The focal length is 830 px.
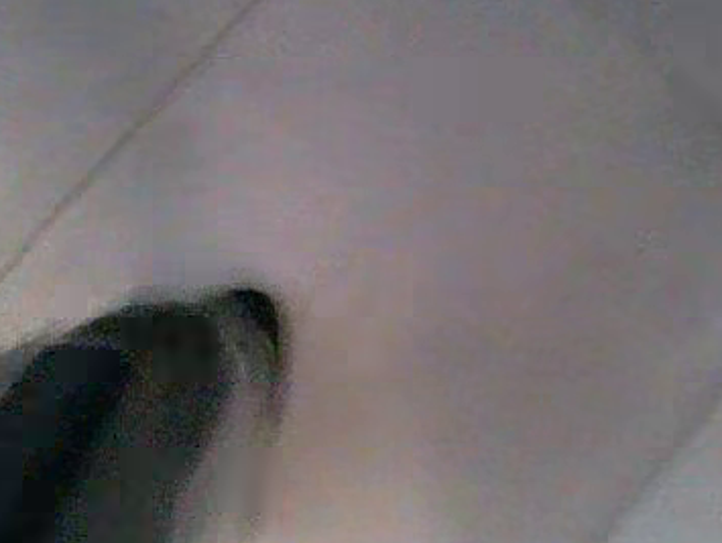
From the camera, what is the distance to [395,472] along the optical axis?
0.611 metres

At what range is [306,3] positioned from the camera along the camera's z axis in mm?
613

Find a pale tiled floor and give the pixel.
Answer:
(535,143)

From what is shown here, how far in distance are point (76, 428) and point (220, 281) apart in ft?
1.809

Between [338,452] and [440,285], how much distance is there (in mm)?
145

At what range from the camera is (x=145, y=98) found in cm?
61.4

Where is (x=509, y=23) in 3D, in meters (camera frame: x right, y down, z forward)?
(0.112, -0.186, 0.613)

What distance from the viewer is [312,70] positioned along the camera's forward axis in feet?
2.010

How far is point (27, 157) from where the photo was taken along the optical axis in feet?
2.010

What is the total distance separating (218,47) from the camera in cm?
61.4

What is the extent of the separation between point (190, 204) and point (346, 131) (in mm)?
127

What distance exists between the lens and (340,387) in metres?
0.612

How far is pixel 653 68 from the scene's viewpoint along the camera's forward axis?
61.6cm

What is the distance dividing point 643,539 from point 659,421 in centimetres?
8.8

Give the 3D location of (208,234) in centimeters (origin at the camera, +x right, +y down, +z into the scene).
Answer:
(-11.1, -2.7, 61.2)
